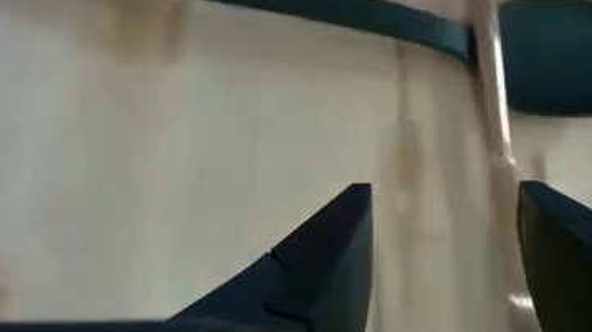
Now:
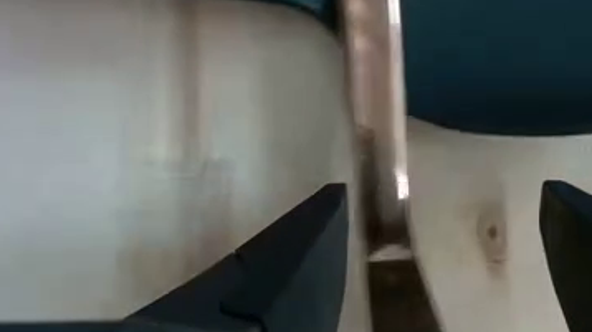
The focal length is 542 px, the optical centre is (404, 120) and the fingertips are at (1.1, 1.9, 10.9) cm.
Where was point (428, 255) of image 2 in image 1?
[513, 172]
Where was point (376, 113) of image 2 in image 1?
[493, 99]
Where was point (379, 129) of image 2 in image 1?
[495, 107]
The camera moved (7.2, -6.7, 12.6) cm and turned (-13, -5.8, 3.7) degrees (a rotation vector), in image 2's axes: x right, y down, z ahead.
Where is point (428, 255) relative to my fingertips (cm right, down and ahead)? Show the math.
In image 1: (513, 172)
Lens distortion: small
Without the rotation = (513, 172) rotated by (13, 5.8, -3.7) degrees = (572, 39)
Shift in y = 39 - 255 = -216 px
Pixels from centre = 39 - 120 = -81 px
Depth = (focal length * move down - pixels from centre * move ahead) / shift = (542 * (-6.7) - (-81) * 12.6) / (-216) = (-3631.4 - (-1020.6)) / (-216) = -2610.8 / (-216) = 12.1 cm
Right of the camera = (x - centre x) * depth / focal length = (428 - 404) * 12.1 / 542 = 0.5 cm
Down from the camera = (y - centre y) * depth / focal length = (255 - 120) * 12.1 / 542 = 3.0 cm
From the fingertips = (right, down, depth) - fingertips = (0.5, 3.0, 12.1) - (1.1, 1.9, 10.9) = (-0.6, 1.1, 1.2) cm
If I closed now, would that point be between the fingertips? maybe
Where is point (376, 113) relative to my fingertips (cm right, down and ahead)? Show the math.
In image 1: (493, 99)
Lens distortion: small
Without the rotation = (493, 99) rotated by (13, 5.8, -3.7) degrees = (549, -37)
Shift in x = 549 - 376 = 173 px
Pixels from centre = 549 - 404 = 145 px
Depth = (focal length * move right - pixels from centre * move ahead) / shift = (542 * 7.2 - 145 * 12.6) / 173 = (3902.4 - 1827) / 173 = 2075.4 / 173 = 12.0 cm
Right of the camera = (x - centre x) * depth / focal length = (376 - 404) * 12.0 / 542 = -0.6 cm
Down from the camera = (y - centre y) * depth / focal length = (113 - 120) * 12.0 / 542 = -0.2 cm
From the fingertips = (right, down, depth) - fingertips = (-0.6, -0.2, 12.0) - (1.1, 1.9, 10.9) = (-1.7, -2.1, 1.1) cm
If I closed now, would that point be between the fingertips? no
